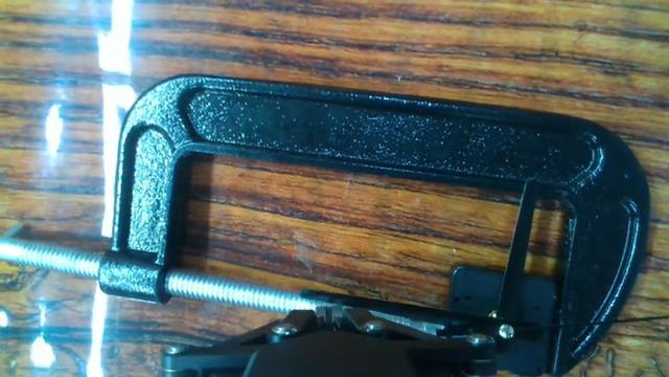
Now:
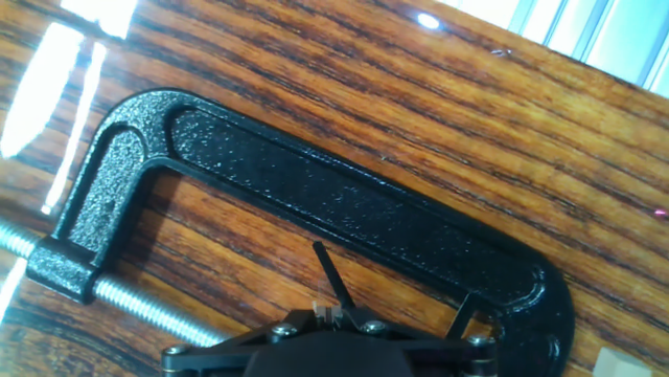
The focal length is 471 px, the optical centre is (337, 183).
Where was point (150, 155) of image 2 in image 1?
[176, 146]
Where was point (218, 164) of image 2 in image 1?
[242, 135]
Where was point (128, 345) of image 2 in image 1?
[214, 332]
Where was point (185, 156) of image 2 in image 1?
[209, 137]
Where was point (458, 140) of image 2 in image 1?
[469, 35]
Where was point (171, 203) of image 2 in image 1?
[212, 188]
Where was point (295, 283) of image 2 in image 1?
[351, 227]
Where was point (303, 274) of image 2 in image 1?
[357, 217]
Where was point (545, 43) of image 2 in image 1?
out of view
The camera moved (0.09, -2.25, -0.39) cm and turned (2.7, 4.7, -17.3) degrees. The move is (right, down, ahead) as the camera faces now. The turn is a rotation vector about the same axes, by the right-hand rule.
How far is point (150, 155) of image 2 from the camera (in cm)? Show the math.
In image 1: (176, 146)
Lens distortion: small
With the camera's turn undone = (176, 146) rotated by (-2.7, -4.7, 17.3) degrees = (149, 114)
Shift in y = 114 − 155 = -41 px
Pixels from centre = 114 − 183 = -69 px
Depth = (focal length × move down − pixels from centre × move ahead) / shift = (471 × (-2.25) − (-69) × (-0.39)) / (-41) = (-1059.75 − 26.91) / (-41) = -1086.66 / (-41) = 26.5 cm
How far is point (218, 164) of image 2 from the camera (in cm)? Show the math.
In image 1: (242, 135)
Lens distortion: small
With the camera's turn undone = (242, 135) rotated by (-2.7, -4.7, 17.3) degrees = (218, 124)
Shift in y = 124 − 164 = -40 px
Pixels from centre = 124 − 183 = -59 px
Depth = (focal length × move down − pixels from centre × move ahead) / shift = (471 × (-2.25) − (-59) × (-0.39)) / (-40) = (-1059.75 − 23.01) / (-40) = -1082.76 / (-40) = 27.1 cm
